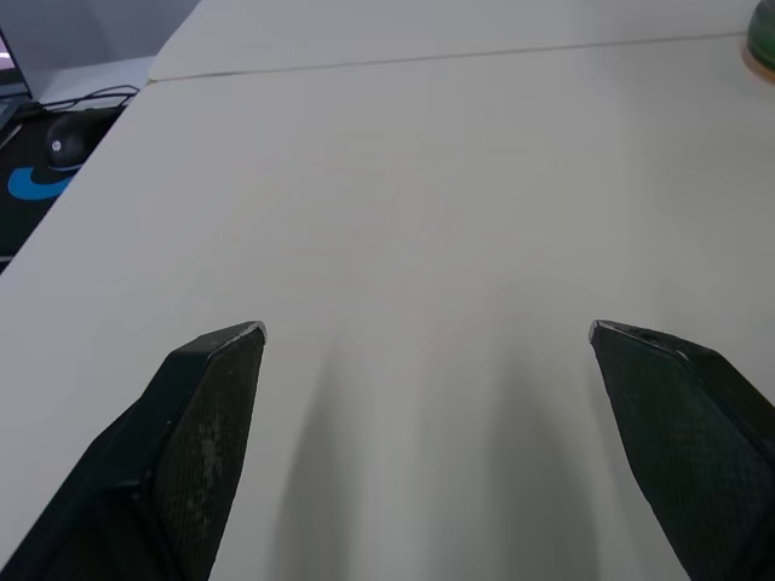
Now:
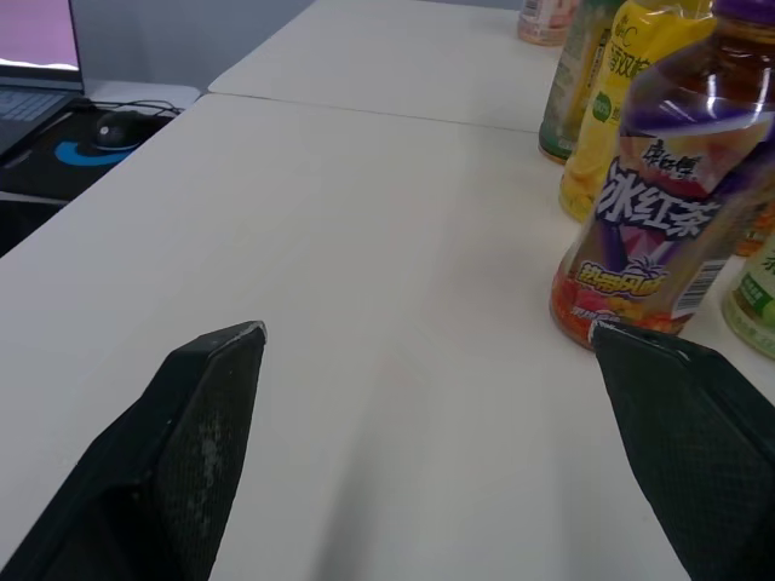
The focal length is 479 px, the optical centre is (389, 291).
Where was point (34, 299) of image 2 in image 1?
out of view
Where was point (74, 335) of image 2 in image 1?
out of view
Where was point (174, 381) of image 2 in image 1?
on the gripper
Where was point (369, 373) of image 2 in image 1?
out of view
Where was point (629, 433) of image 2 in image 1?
on the gripper
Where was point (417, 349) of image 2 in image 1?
out of view
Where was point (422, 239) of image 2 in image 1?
hidden
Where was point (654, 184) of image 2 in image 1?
out of view
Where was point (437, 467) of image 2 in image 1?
out of view
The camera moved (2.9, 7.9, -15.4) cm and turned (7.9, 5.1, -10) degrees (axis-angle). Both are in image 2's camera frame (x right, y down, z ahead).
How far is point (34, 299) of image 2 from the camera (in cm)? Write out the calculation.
In image 1: out of view, so can't triangulate
Depth ≈ 22.4 cm
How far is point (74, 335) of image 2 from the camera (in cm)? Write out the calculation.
In image 1: out of view, so can't triangulate
Depth ≈ 20.9 cm
